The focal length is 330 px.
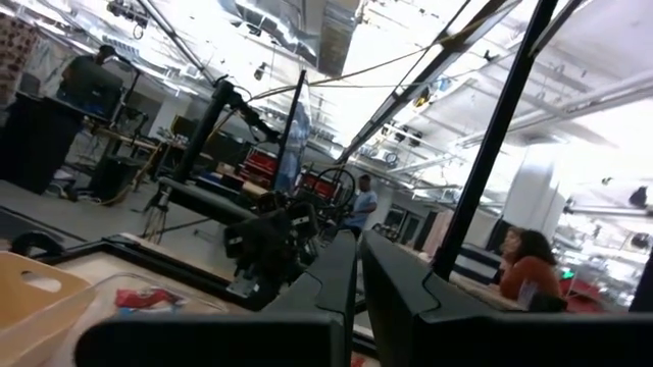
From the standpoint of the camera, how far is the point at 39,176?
11.864ft

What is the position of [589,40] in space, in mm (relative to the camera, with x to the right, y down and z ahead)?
(2059, -1160, 2591)

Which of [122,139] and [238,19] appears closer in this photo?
[238,19]

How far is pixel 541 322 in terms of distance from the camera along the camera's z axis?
0.035 metres

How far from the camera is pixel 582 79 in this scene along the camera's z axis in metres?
2.975

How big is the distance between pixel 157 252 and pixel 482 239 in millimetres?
3217

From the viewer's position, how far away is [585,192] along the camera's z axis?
4.071 meters

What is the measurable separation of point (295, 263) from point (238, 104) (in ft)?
2.608

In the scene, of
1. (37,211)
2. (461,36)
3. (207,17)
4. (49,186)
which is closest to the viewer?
(461,36)

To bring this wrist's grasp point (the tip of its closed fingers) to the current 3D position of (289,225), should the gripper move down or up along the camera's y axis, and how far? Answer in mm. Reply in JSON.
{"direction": "down", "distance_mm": 52}

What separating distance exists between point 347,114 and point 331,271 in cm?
488.3

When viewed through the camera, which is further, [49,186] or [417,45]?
[49,186]

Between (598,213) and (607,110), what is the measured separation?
4.881 feet

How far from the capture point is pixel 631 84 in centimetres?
262.6

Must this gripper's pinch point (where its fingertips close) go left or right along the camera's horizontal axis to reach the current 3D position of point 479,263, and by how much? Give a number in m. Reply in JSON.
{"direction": "right", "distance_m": 0.957}

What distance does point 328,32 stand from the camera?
3.495 meters

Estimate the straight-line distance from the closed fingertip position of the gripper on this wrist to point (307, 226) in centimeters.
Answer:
50.0

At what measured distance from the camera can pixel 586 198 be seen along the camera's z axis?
4.051 meters

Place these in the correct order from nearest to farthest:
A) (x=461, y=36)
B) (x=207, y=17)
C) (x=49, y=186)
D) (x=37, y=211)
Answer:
(x=461, y=36) → (x=37, y=211) → (x=49, y=186) → (x=207, y=17)

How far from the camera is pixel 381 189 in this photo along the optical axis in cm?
505.8

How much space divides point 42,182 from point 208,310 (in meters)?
4.209

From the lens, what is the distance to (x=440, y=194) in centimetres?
507.3

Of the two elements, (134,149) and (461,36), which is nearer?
(461,36)

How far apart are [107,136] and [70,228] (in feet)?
6.344

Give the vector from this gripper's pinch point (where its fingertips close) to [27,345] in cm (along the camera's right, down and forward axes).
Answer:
(-29.8, 13.2, 20.3)

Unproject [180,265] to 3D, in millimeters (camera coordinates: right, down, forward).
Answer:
(-350, 186, 772)

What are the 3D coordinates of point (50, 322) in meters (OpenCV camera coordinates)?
(-0.288, 0.141, 0.338)
